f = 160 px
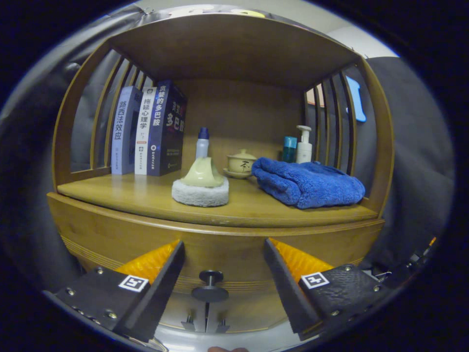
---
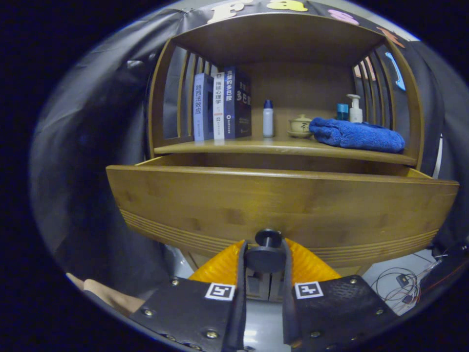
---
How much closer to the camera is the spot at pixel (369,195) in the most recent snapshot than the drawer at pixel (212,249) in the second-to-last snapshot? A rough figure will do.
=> 38 millimetres
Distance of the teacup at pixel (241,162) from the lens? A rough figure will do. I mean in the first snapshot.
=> 382 millimetres
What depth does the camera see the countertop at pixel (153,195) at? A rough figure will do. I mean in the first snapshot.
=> 191 millimetres
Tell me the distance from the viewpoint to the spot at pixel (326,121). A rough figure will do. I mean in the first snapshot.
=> 354 millimetres
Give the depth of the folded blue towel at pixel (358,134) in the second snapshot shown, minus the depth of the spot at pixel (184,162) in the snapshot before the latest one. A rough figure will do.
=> -290 millimetres
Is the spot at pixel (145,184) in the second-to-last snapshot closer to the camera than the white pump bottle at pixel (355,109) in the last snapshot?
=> yes
